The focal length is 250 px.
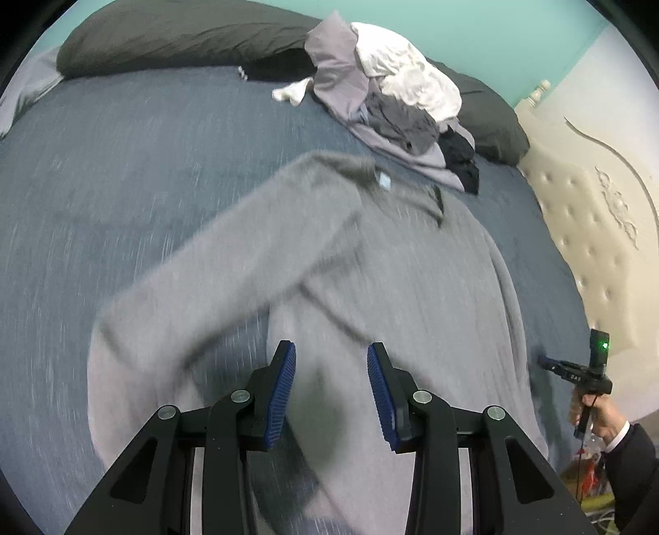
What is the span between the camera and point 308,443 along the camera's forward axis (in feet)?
0.588

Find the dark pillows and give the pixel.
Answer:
[177, 37]

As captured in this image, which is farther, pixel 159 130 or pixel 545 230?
pixel 545 230

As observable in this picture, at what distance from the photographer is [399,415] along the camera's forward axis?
69mm

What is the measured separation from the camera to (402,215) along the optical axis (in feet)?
1.314

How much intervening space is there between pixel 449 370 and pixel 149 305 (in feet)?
1.070

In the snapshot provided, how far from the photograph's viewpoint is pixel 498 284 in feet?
1.261

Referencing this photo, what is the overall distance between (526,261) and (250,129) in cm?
75.8

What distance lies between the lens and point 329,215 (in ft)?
0.816

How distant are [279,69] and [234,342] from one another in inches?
24.17

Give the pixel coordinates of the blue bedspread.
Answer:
[123, 173]

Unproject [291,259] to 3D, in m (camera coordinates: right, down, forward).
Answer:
(-0.035, -0.019, 0.221)

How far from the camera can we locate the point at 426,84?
0.527m

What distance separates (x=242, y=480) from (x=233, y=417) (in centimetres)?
2.3

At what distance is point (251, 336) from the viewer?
0.219 m

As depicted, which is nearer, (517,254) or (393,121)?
(393,121)

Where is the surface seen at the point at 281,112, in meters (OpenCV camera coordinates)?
(-0.099, -0.332, 0.414)

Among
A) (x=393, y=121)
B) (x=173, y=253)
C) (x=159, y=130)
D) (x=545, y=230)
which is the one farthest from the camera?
(x=545, y=230)

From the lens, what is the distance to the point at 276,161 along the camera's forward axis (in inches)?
13.50
